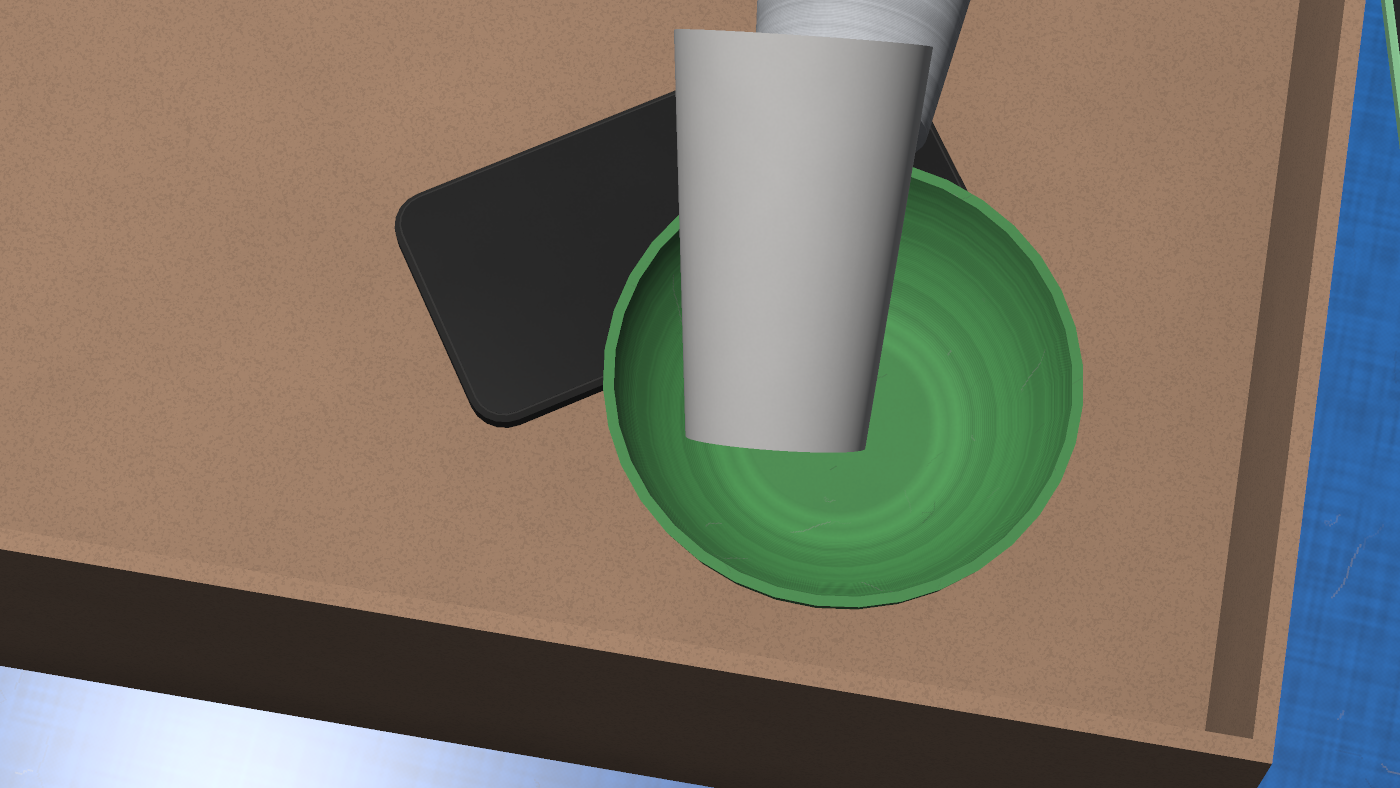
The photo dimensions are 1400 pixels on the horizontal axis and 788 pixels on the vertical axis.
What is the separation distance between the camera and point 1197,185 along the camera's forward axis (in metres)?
1.068

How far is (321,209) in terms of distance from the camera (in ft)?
3.490

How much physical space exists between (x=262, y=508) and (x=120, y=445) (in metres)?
0.046

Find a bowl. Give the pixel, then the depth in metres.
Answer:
(931, 436), 1.033 metres

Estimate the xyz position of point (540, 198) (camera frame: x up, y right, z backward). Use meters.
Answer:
(0.057, -0.046, -1.056)

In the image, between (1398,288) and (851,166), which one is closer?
(851,166)

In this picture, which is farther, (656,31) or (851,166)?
(656,31)

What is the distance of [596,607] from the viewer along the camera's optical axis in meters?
1.022

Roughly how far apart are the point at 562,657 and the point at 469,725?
3.51 inches

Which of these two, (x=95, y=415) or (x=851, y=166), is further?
(x=95, y=415)

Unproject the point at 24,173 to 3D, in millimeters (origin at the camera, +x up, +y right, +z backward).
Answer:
(65, -199, -1067)

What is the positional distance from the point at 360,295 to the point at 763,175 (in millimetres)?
160

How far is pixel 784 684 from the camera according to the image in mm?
897

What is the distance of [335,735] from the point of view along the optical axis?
1.012 metres

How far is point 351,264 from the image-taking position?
3.470ft

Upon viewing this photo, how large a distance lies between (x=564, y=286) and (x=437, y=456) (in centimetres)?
6.1

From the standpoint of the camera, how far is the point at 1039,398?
1.017 metres

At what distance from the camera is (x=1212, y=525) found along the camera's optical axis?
1.032 m
